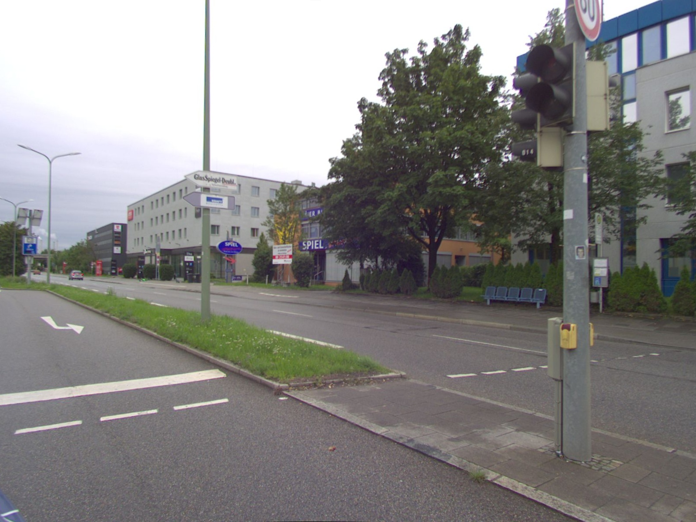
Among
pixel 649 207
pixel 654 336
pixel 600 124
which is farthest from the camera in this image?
pixel 649 207

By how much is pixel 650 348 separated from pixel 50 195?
1471 inches

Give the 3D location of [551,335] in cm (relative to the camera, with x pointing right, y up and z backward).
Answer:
(559, -199, -1236)

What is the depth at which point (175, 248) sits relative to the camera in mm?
68864

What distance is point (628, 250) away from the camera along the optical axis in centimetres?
2523

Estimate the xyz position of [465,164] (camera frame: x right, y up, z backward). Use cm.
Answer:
(569, 458, -2155)

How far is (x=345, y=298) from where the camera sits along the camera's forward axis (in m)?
25.2

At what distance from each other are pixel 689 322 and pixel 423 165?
40.7 ft

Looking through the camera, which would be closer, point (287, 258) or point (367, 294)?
point (367, 294)

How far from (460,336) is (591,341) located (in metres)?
3.12

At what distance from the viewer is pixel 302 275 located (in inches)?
1297

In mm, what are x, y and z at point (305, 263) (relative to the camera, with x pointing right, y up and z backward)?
(-3272, -177, -32815)

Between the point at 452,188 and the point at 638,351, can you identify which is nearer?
the point at 638,351

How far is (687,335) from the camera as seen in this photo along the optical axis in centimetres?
1194

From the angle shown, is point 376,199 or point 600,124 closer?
point 600,124

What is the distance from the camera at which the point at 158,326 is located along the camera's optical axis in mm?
9505

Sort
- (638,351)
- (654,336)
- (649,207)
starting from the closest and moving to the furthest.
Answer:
(638,351)
(654,336)
(649,207)

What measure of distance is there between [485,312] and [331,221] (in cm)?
1303

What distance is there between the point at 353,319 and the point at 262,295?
51.0 ft

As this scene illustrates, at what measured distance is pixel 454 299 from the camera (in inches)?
843

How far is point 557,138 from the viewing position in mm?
3682

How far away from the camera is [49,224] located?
1256 inches

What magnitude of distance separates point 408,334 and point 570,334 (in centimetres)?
461
